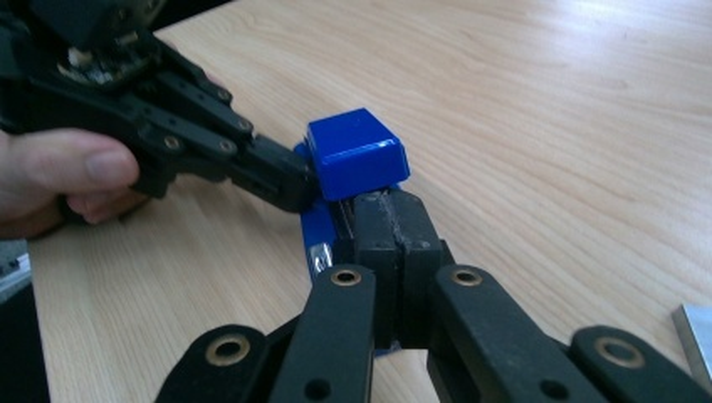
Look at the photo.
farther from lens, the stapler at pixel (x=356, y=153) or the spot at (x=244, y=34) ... spot at (x=244, y=34)
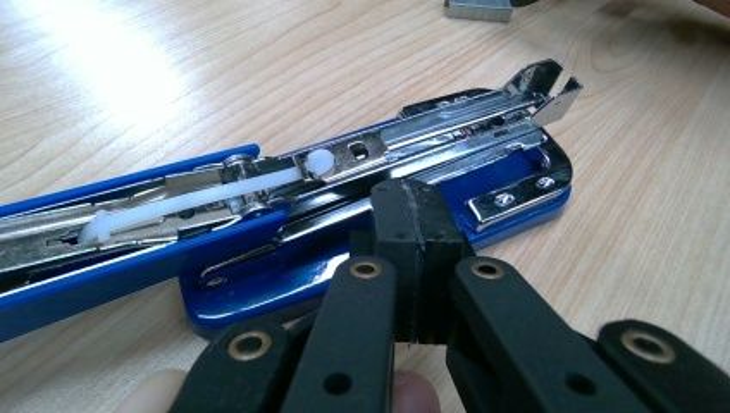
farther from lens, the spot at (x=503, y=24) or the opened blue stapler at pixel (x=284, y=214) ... spot at (x=503, y=24)
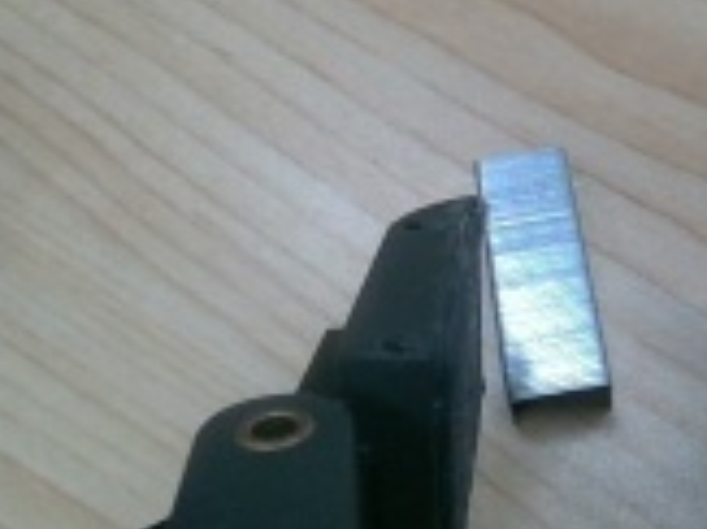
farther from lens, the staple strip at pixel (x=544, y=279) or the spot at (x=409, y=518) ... staple strip at pixel (x=544, y=279)
